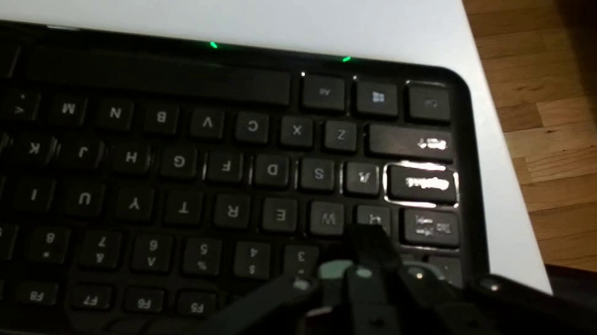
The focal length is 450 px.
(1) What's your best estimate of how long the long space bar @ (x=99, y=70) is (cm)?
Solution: 11.2 cm
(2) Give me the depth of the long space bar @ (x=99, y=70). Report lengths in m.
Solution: 0.194 m
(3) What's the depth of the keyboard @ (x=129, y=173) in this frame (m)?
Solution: 0.179 m
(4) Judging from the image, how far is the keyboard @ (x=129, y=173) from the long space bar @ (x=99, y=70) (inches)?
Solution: 2.0 in
